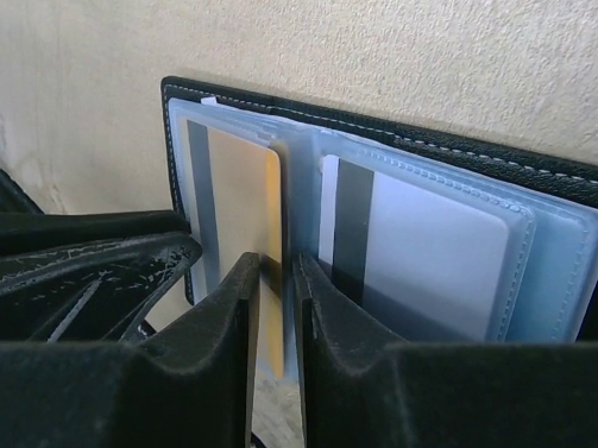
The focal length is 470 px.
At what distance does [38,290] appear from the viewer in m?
0.145

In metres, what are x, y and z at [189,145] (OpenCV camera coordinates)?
(-0.039, -0.028, 0.163)

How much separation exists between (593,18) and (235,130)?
9.4cm

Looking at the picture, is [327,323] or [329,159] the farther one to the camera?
[329,159]

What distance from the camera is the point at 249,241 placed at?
0.157 meters

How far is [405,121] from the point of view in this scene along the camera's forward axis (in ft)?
0.375

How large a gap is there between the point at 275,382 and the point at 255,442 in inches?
1.91

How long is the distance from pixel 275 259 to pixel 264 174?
0.028 meters

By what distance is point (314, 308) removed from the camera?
0.319 feet

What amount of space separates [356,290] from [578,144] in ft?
0.216

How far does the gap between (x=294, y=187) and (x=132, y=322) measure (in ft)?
0.276

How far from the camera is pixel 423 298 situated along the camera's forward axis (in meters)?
0.116

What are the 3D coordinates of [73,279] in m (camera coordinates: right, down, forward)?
(-0.074, 0.018, 0.150)

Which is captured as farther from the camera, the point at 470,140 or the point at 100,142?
the point at 100,142

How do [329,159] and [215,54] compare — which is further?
[215,54]

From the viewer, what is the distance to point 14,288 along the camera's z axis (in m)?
0.139

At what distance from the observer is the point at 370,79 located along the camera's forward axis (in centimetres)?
11.7

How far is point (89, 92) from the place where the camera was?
0.764 ft

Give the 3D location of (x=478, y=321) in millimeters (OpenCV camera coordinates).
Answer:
(40, 22, 107)

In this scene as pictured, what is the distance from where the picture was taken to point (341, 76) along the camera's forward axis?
12.3 centimetres

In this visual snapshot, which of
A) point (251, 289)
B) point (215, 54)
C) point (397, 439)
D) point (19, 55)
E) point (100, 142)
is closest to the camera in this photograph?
point (397, 439)

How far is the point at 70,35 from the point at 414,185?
0.673 ft

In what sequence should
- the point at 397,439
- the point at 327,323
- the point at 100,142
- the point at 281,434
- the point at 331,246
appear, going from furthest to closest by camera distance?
the point at 100,142, the point at 281,434, the point at 331,246, the point at 327,323, the point at 397,439
